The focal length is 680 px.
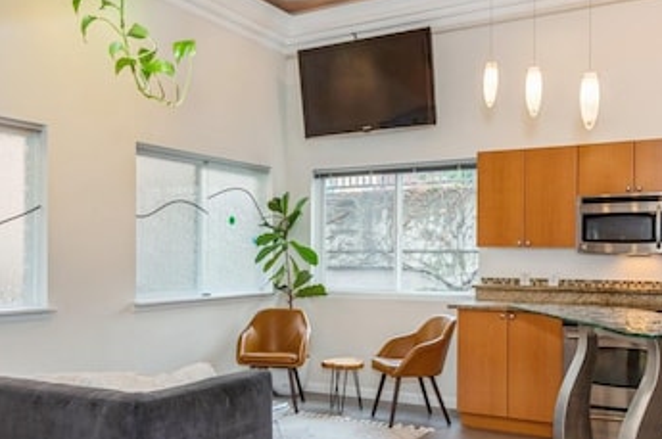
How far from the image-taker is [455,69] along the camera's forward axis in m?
6.15

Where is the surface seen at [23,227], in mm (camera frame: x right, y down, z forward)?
(-2024, 55, 4426)

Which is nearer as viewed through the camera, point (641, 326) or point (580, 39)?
point (641, 326)

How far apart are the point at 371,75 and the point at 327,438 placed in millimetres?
3276

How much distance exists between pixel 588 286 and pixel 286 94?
3474 mm

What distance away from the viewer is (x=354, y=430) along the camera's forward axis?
5.10 meters

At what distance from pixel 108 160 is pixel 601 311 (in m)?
3.45

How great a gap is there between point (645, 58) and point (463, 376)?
2.84 m

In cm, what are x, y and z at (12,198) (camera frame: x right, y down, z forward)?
(-206, -13, 435)

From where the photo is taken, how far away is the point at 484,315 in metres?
5.27

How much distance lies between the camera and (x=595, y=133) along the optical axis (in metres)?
5.51

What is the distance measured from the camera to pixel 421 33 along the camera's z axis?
19.8 ft

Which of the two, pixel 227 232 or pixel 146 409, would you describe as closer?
pixel 146 409

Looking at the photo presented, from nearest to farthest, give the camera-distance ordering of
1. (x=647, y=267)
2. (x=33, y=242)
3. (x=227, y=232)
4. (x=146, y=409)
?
(x=146, y=409) → (x=33, y=242) → (x=647, y=267) → (x=227, y=232)

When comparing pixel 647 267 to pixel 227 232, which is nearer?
pixel 647 267

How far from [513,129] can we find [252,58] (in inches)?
98.6

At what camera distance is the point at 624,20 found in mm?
5441

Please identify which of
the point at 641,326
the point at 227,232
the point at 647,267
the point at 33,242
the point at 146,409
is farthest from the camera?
the point at 227,232

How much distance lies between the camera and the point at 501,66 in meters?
5.91

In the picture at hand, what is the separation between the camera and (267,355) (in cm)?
549

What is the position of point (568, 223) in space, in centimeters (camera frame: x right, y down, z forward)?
(186, 4, 533)

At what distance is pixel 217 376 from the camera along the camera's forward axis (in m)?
2.83

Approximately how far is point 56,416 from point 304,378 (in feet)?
14.6
